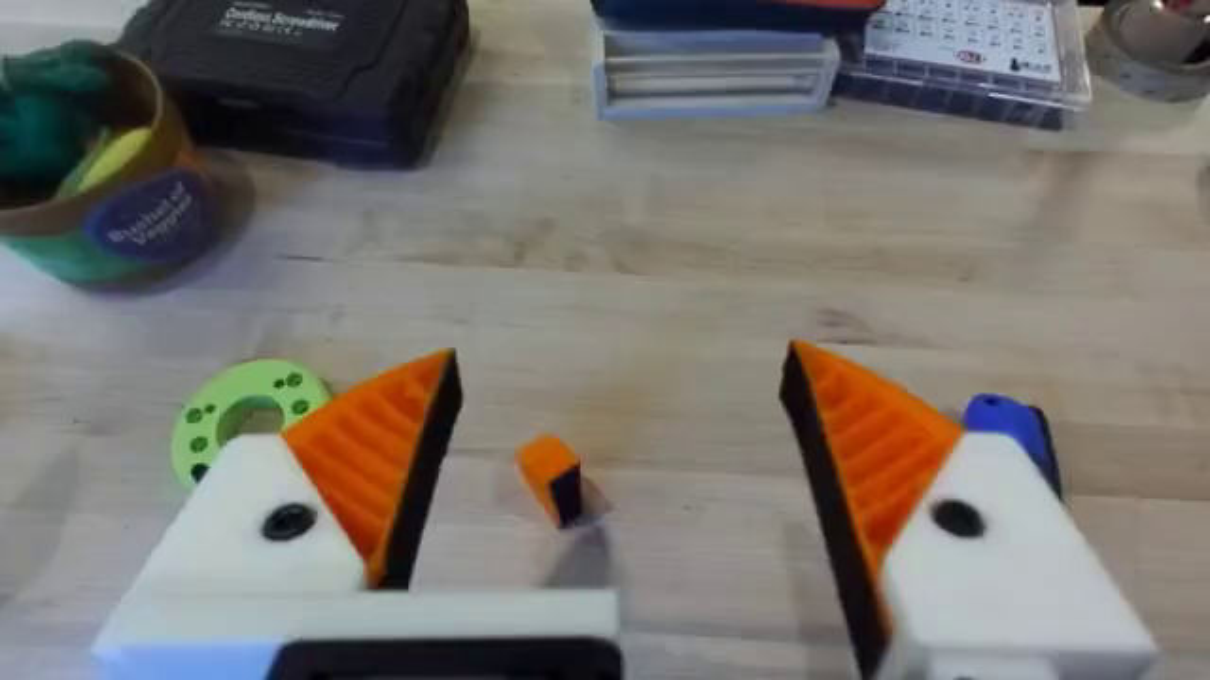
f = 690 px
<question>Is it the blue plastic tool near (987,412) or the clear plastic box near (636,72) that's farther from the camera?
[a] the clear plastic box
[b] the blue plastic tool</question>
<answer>[a] the clear plastic box</answer>
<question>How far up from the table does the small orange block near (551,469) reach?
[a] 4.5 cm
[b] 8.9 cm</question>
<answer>[b] 8.9 cm</answer>
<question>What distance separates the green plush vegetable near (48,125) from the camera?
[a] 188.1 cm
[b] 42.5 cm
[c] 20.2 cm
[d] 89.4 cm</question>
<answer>[b] 42.5 cm</answer>
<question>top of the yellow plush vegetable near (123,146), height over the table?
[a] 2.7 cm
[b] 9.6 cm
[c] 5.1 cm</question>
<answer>[b] 9.6 cm</answer>
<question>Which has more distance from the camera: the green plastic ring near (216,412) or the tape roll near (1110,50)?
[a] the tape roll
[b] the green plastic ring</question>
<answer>[a] the tape roll</answer>
